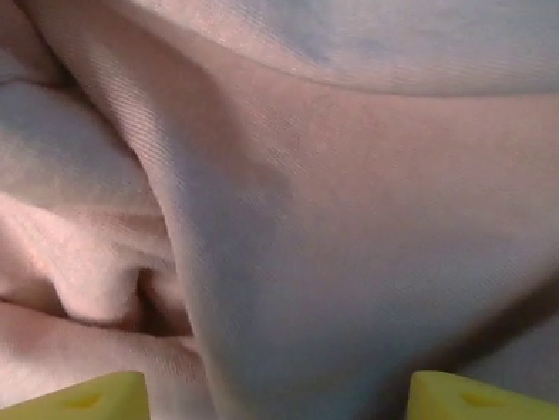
**how far left or right do the fingers have to go to be in line with the t-shirt at (x=381, y=171)**
0.8 inches to the right

**Seen from my wrist camera, is the t-shirt at (x=381, y=171) above or below my line, and how far?**
1.1 inches up

**Going 0.5 inches along the direction the fingers point: short of the t-shirt at (x=381, y=171) still? Write 1 for yes and 0 for no.**
1

